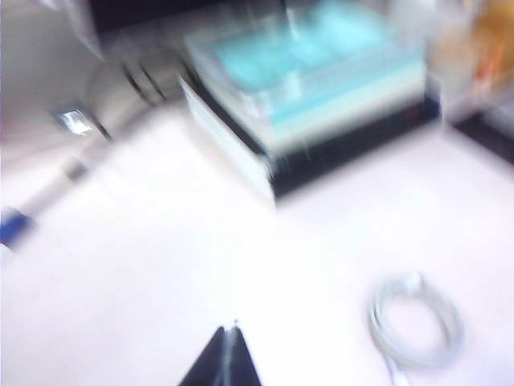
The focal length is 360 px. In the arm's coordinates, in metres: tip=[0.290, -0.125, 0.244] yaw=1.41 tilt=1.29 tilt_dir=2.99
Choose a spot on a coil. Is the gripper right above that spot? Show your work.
Coil: at (415, 322)
Going straight down, the gripper lands: below the image
Error right in the image ≈ 0.137 m
Error up in the image ≈ 0.111 m
Image right, in the arm's axes = (cos(yaw), sin(yaw)) = (cos(1.41), sin(1.41)) = (0.160, 0.987)
Image up, in the arm's axes = (-sin(yaw), cos(yaw)) = (-0.987, 0.160)
Move = error right · image right + error up · image up = 0.137 · (0.160, 0.987) + 0.111 · (-0.987, 0.160) = (-0.088, 0.153) m
Target = tip + move = (0.290, -0.125) + (-0.088, 0.153) = (0.202, 0.028) m
Length of the move = √((-0.088)² + 0.153²) = 0.177 m
Lined up (within 0.02 m)? 0.177 ≥ 0.02, so no
